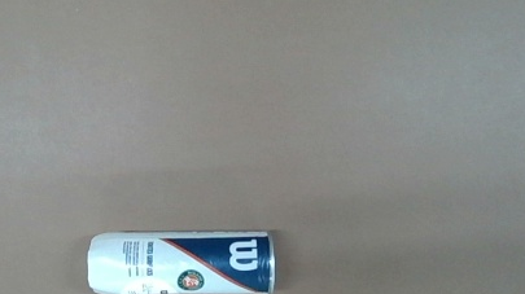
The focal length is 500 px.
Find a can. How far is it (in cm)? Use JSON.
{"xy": [182, 264], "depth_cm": 56.0}
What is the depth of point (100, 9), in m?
0.608
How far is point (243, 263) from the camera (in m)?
0.558
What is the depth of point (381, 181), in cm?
62.1
